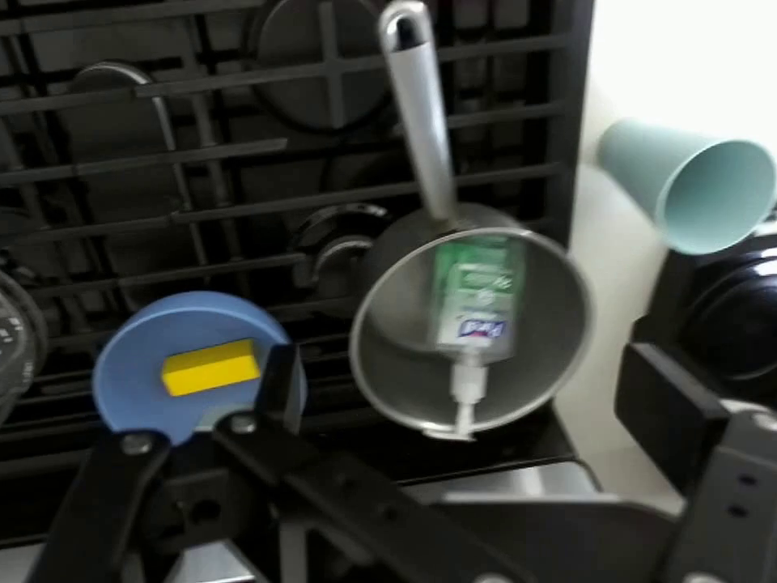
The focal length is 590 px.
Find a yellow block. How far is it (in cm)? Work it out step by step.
Location: (211, 366)
Opposite edges: (162, 379), (255, 358)
Apparent size = √((255 - 162)² + (379 - 358)²) = 95 px
Real size ≈ 8.5 cm
Distance = focal length · real size / apparent size = 590 · 8.5 / 95 = 52.8 cm
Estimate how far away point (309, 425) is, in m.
0.62
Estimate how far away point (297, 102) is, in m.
0.46
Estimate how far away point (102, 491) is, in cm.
9.5
